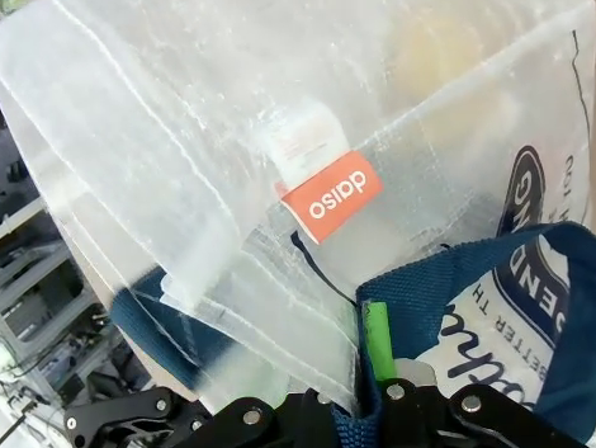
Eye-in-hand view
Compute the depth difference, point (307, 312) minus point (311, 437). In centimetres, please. 2.3cm
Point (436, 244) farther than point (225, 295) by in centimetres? 4.0cm
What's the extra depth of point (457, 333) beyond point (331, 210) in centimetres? 3.2cm
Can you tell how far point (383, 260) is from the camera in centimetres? 13.3cm
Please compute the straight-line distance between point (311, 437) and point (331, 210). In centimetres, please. 5.6cm
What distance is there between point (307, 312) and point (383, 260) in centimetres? 3.2cm
